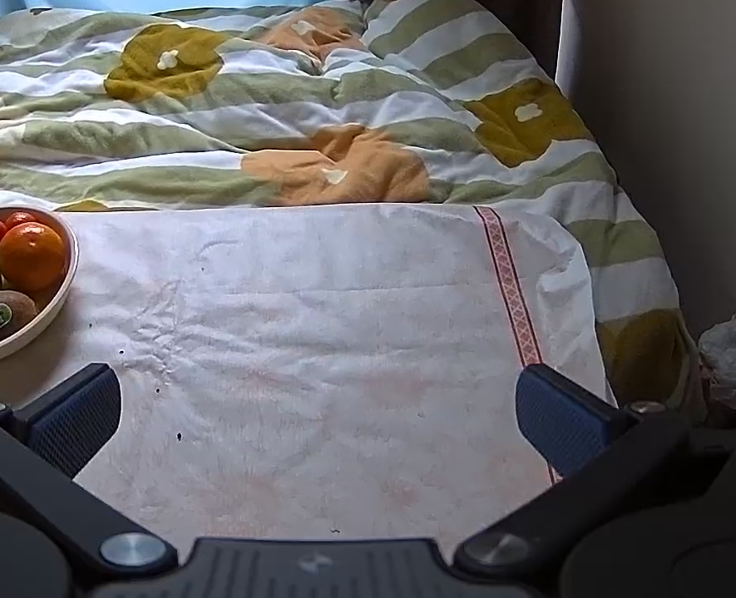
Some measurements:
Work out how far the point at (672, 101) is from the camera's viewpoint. Depth: 103.9 centimetres.
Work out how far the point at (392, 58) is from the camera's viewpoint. Depth: 122.3 centimetres.
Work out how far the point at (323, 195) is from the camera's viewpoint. Depth: 88.8 centimetres.
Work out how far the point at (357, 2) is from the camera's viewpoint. Depth: 139.6 centimetres.
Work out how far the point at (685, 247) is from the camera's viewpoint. Depth: 105.5 centimetres.
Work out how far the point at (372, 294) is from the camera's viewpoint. Depth: 52.5 centimetres.
